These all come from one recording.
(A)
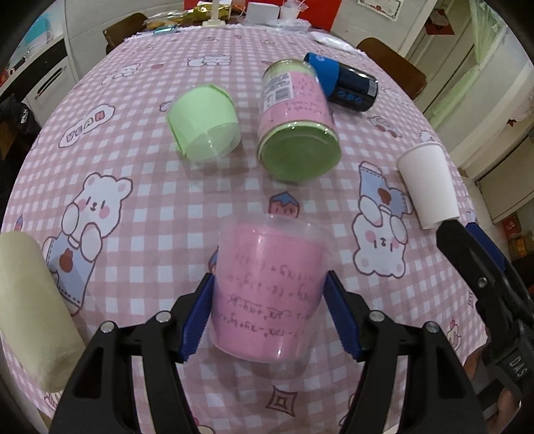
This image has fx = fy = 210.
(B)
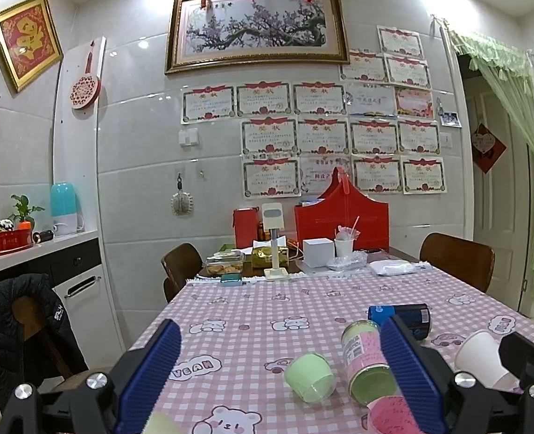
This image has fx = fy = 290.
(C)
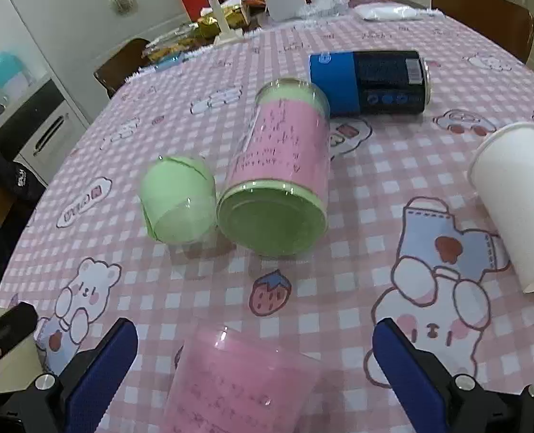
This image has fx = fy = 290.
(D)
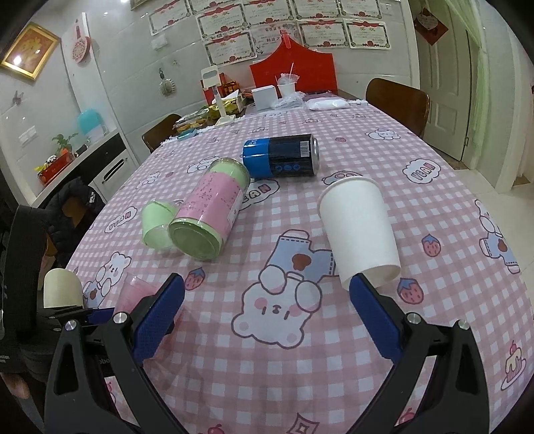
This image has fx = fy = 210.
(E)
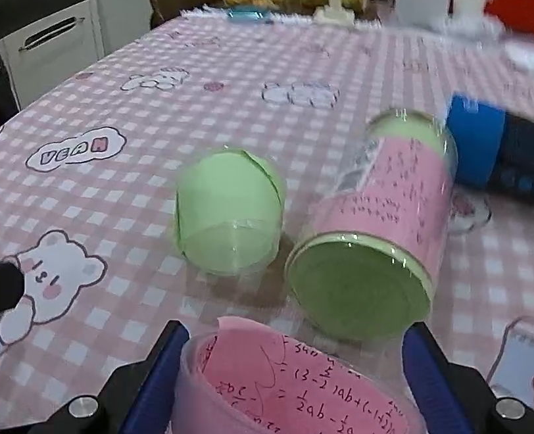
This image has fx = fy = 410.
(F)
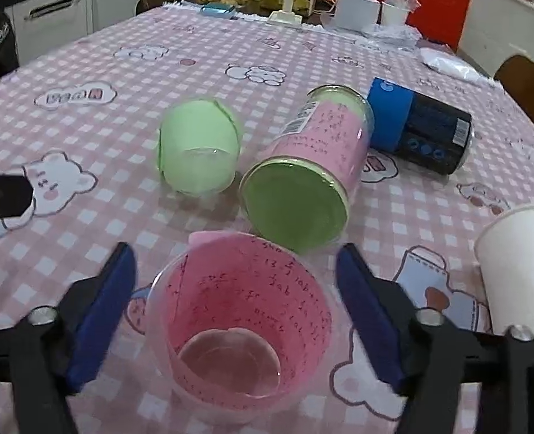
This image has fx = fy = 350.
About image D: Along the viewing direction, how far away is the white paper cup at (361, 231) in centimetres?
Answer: 15.0
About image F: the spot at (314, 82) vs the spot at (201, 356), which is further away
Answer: spot at (314, 82)
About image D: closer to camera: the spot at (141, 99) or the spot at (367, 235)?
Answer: spot at (367, 235)
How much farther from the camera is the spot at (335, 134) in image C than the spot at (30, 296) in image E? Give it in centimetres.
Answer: 5.6
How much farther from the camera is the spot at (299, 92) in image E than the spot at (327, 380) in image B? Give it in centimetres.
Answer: 10.4
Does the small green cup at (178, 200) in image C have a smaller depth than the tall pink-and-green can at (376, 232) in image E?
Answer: no
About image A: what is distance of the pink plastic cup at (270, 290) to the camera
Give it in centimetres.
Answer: 8.9
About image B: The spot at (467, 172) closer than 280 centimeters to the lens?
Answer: yes
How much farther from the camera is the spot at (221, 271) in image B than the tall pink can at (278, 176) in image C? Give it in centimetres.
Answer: 83.6
